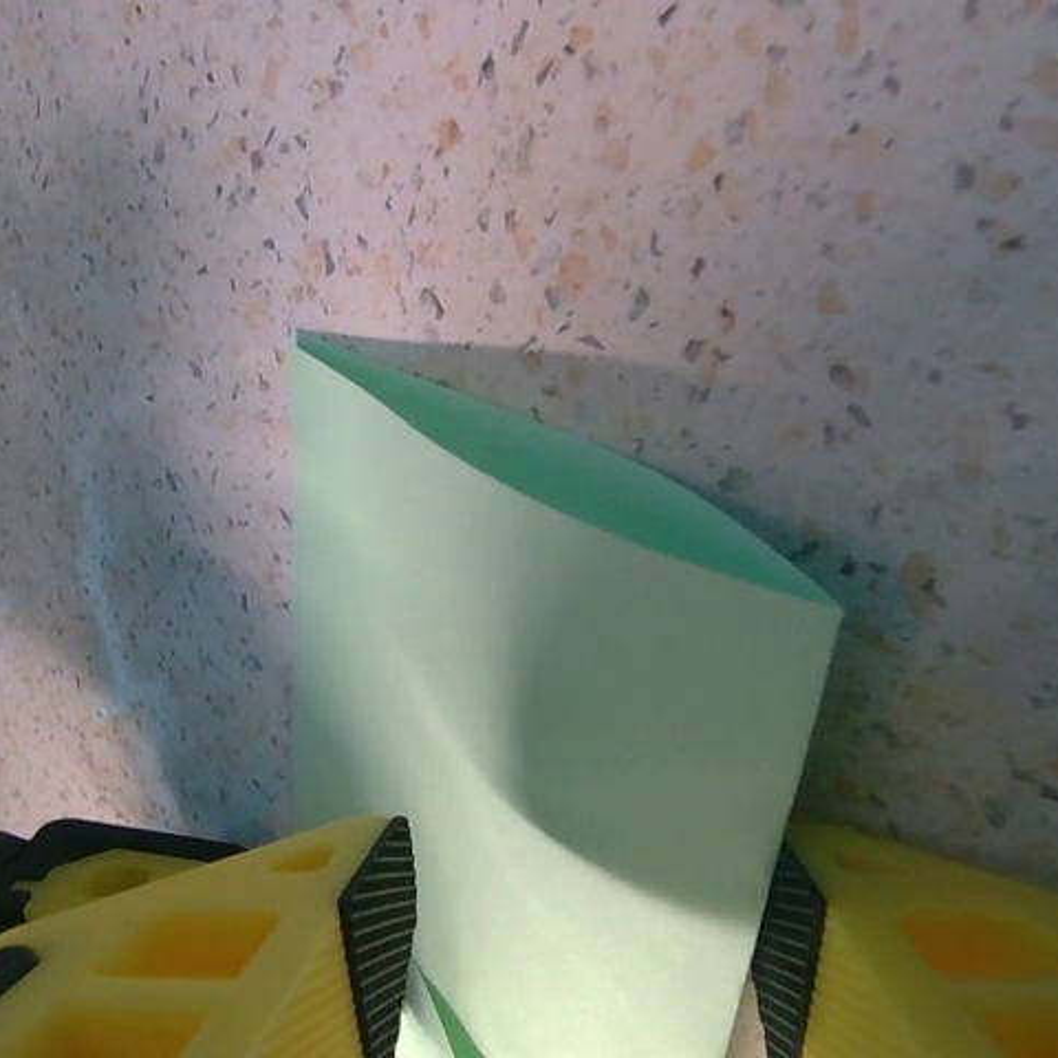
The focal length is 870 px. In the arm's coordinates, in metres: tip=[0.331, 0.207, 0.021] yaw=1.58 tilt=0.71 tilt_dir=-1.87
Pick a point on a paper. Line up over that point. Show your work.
Paper: pixel (558, 666)
Spot straight below the gripper: (663, 793)
Gap right in the picture ≈ -0.016 m
Gap up in the picture ≈ 0.013 m
Picture right, in the arm's axes = (cos(yaw), sin(yaw)) = (cos(1.58), sin(1.58)) = (-0.009, 1.000)
Picture up, in the arm's axes = (-sin(yaw), cos(yaw)) = (-1.000, -0.009)
Move = gap right · picture right + gap up · picture up = -0.016 · (-0.009, 1.000) + 0.013 · (-1.000, -0.009) = (-0.013, -0.016) m
Target = tip + move = (0.331, 0.207) + (-0.013, -0.016) = (0.318, 0.191) m
Distance to move = √((-0.013)² + (-0.016)²) = 0.021 m
Lined up before the move (within 0.02 m)? 0.021 ≥ 0.02, so no
